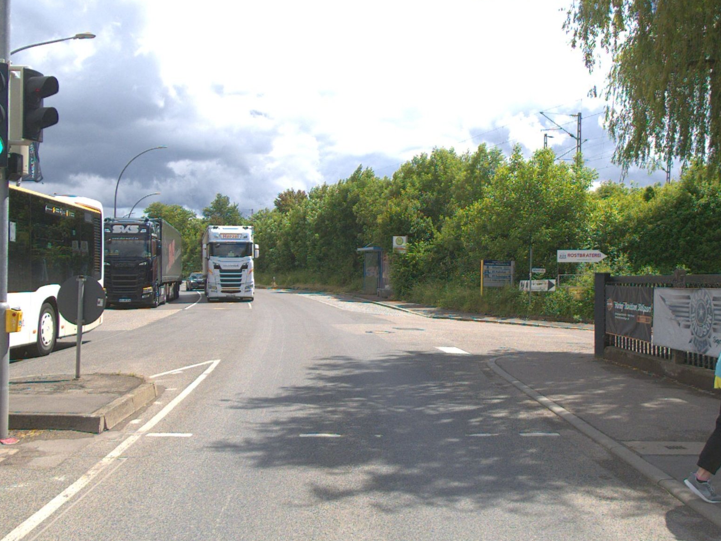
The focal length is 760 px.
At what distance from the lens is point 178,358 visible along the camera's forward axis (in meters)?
13.5

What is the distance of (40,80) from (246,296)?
112 ft

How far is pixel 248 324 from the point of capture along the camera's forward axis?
75.2 feet

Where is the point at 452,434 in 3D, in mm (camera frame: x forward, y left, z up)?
(7223, -876, -1485)

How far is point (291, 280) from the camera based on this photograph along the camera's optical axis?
235 feet

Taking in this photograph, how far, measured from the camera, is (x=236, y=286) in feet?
133

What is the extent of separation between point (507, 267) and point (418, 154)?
54.7 feet

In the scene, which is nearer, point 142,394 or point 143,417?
point 143,417

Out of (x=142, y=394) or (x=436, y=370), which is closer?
(x=142, y=394)

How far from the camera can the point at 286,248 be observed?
253 feet

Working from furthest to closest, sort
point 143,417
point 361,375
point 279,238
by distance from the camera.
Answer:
point 279,238 > point 361,375 > point 143,417

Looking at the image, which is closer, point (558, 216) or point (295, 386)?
point (295, 386)

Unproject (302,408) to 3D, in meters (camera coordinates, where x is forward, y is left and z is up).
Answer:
(8.50, 0.65, -1.48)

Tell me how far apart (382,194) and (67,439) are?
1876 inches

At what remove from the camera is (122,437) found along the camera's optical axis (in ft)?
22.7

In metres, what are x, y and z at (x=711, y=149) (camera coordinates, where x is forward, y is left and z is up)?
(17.42, -8.10, 2.66)

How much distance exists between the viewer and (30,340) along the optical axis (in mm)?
12929

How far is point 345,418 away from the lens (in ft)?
25.8

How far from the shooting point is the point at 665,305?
1095 cm

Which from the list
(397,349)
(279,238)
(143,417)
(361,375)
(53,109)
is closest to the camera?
(53,109)

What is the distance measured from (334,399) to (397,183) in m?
37.9

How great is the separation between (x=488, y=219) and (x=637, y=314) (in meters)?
20.8

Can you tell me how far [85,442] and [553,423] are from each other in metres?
4.49
